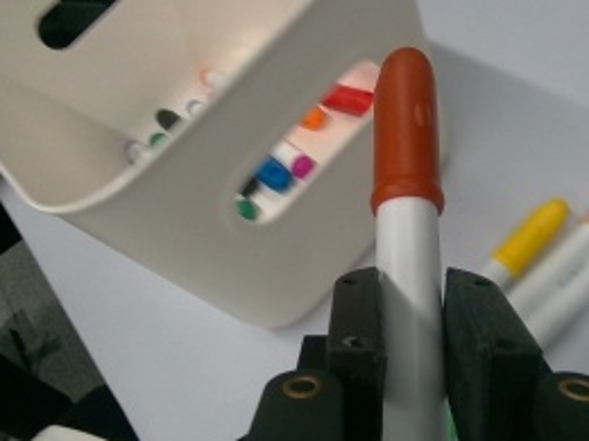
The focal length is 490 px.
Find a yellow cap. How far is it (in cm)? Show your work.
Location: (540, 227)
Opposite edges: (505, 265), (564, 202)
Size in pixels = √((564 - 505)² + (265 - 202)²) = 86 px
True size ≈ 4.5 cm
Distance = focal length · true size / size in pixels = 490 · 4.5 / 86 = 25.6 cm
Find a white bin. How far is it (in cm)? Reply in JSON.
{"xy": [53, 107], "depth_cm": 34.5}
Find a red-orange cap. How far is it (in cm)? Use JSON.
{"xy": [404, 118], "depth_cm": 11.5}
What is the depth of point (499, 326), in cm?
7.7
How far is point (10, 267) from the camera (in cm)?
155.2
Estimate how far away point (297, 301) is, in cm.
26.4
